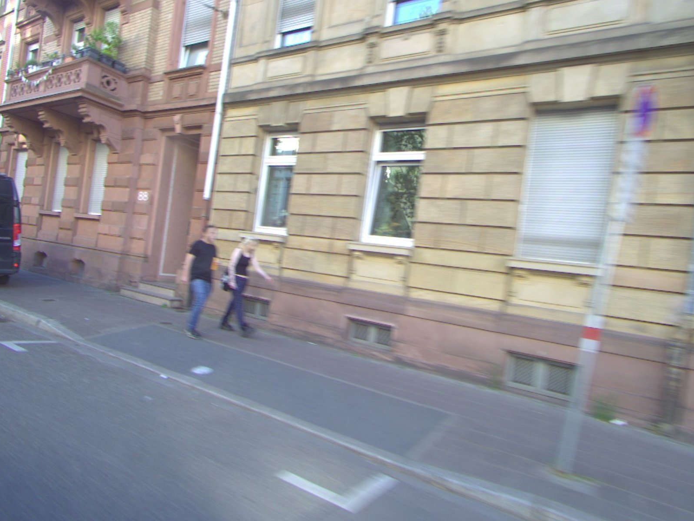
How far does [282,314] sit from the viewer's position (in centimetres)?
815

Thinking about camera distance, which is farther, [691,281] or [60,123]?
[60,123]

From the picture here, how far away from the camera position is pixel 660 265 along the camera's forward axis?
5012mm

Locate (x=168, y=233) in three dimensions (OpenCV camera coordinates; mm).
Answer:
(-4605, -659, 11303)

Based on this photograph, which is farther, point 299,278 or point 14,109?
point 14,109

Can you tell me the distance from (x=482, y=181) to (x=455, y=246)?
39.9 inches

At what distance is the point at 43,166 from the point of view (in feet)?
45.5

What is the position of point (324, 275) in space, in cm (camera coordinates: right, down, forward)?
(-41, 26, 778)

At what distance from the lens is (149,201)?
10957 mm

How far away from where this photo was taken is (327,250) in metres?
7.75

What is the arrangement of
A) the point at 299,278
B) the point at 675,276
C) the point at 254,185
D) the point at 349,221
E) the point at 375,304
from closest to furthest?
the point at 675,276
the point at 375,304
the point at 349,221
the point at 299,278
the point at 254,185

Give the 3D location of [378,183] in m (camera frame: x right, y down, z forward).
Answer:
(0.58, -1.37, 7.92)

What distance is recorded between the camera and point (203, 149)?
9942 mm

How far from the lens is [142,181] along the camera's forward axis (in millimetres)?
11108

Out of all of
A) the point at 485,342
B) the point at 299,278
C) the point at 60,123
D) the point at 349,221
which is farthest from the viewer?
the point at 60,123

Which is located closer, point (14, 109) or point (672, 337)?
point (672, 337)

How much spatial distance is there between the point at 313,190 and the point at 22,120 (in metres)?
11.0

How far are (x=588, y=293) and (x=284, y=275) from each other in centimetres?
519

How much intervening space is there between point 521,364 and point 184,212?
30.4 feet

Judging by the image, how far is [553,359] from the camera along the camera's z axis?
18.2 feet

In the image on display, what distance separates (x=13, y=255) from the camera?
390 inches

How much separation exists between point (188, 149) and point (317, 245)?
5809 mm

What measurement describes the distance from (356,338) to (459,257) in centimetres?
230
